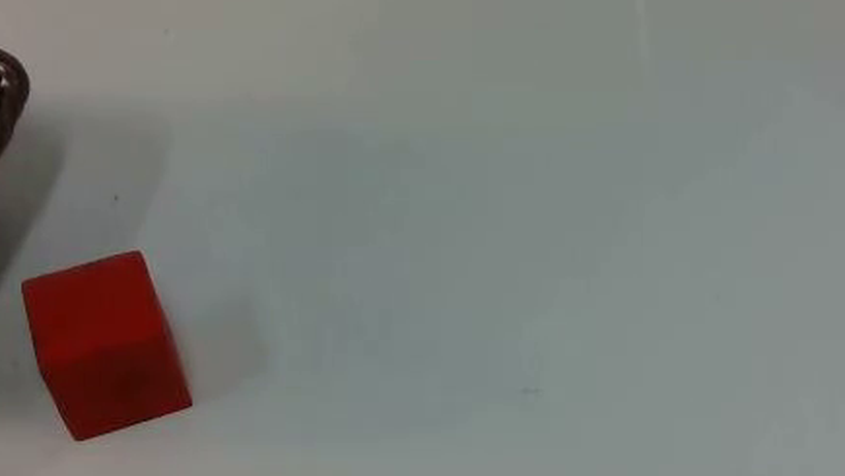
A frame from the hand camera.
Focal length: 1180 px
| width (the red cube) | 49 millimetres |
